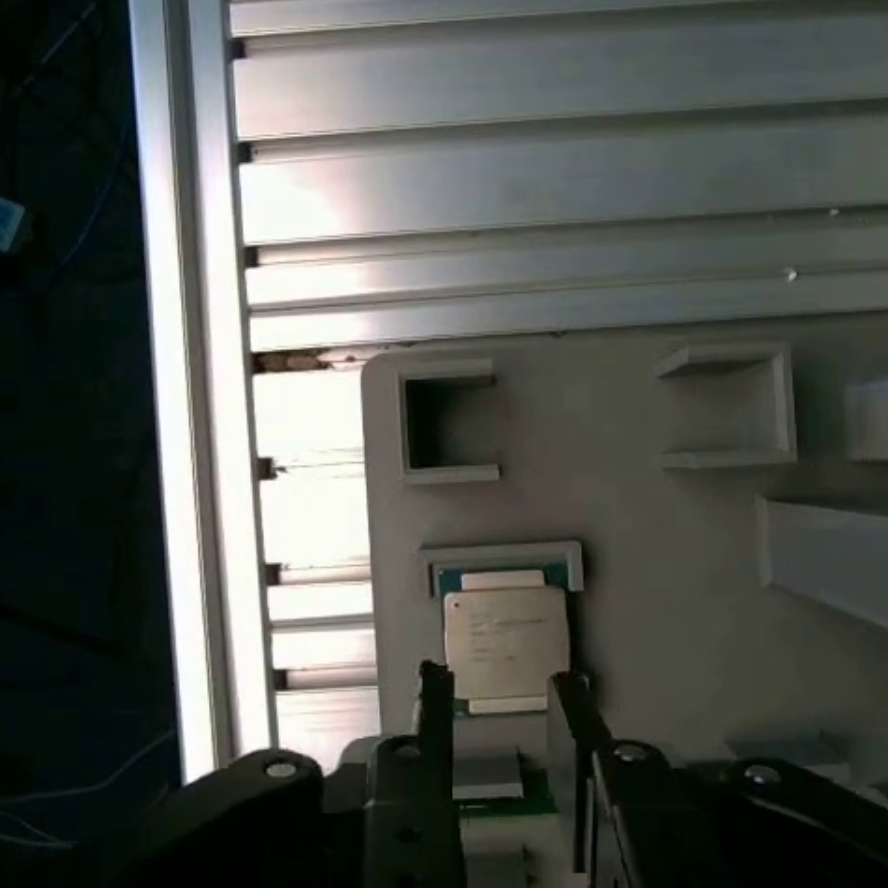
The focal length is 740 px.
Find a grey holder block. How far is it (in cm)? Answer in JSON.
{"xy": [731, 387], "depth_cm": 26.8}
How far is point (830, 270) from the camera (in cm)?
27.5
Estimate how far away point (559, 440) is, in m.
0.27
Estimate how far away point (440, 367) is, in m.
0.23
